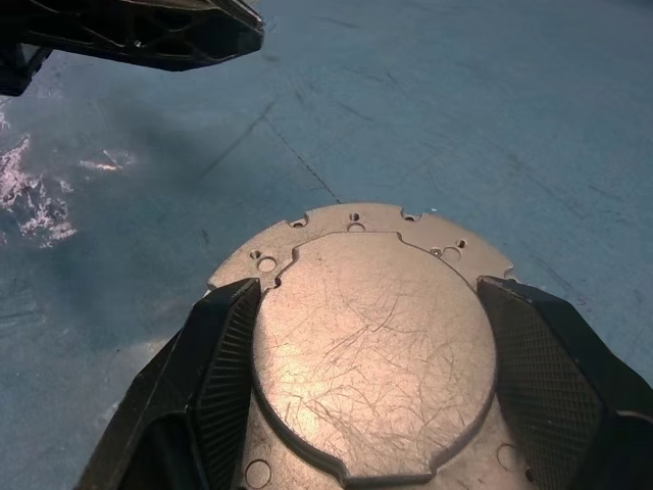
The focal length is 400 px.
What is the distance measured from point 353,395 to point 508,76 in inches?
9.97

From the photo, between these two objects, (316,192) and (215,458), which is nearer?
(215,458)

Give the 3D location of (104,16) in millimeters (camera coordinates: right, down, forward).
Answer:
(-59, -61, 107)

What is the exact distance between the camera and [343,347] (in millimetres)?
89

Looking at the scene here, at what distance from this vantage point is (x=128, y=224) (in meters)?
0.18

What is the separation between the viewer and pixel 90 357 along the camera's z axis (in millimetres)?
146

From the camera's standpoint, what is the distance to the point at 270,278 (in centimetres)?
10.7

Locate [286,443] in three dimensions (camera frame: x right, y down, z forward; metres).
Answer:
(-0.007, 0.040, 0.081)

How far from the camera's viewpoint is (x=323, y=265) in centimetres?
10.4

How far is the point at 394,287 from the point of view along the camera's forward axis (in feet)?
0.32

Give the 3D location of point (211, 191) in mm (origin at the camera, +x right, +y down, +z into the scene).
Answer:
(-54, -26, 197)

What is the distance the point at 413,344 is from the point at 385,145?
0.491ft

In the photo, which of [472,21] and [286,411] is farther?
[472,21]

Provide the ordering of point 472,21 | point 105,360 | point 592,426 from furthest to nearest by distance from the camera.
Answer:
1. point 472,21
2. point 105,360
3. point 592,426

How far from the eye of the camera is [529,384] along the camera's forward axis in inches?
3.13

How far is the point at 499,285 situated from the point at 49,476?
0.14m

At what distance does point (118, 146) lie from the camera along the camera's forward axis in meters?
0.21

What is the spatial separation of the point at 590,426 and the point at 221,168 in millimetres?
184

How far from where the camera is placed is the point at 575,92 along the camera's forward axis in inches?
9.96

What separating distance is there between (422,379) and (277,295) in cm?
3.9

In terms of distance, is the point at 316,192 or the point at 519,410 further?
the point at 316,192

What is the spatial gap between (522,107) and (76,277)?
25.5cm

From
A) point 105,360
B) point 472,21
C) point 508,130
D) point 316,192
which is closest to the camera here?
point 105,360
